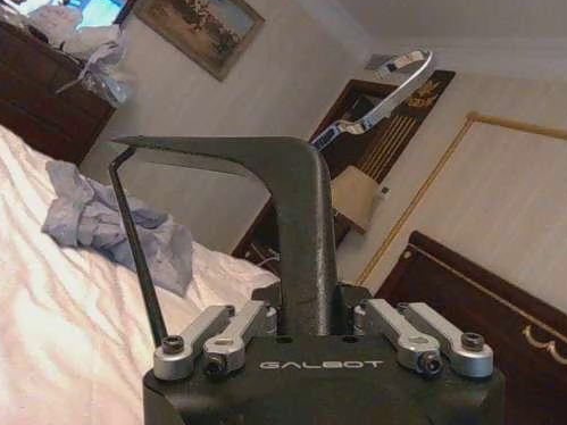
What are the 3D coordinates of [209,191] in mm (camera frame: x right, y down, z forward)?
(-637, -183, 3867)

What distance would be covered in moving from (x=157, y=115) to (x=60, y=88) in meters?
0.866

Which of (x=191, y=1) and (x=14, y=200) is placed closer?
(x=14, y=200)

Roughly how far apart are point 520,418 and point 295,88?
9.670 feet

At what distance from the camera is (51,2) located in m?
2.909

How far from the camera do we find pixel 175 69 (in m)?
3.418

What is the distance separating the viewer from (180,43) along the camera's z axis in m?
3.354

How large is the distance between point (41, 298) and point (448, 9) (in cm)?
294.7

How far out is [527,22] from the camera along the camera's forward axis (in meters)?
2.466

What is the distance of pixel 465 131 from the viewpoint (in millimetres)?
2710

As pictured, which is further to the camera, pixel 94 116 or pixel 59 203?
pixel 94 116

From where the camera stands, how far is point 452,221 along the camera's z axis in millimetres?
2477

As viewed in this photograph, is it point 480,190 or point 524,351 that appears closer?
point 524,351

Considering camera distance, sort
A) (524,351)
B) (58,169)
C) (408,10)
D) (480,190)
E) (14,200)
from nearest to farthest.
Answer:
(14,200), (58,169), (524,351), (480,190), (408,10)

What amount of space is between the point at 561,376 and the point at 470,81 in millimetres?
1901

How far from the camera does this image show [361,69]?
395.8 cm

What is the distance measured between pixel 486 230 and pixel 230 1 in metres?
2.513

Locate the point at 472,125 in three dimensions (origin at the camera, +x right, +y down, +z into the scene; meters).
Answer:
(1.152, -0.531, 2.701)

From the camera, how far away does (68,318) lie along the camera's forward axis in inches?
28.94

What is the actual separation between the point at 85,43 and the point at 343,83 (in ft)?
7.249

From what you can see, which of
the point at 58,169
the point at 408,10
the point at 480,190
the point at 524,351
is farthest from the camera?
the point at 408,10

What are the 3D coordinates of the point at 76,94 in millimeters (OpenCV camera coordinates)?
(-1289, -734, 2750)

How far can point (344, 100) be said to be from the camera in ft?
13.051
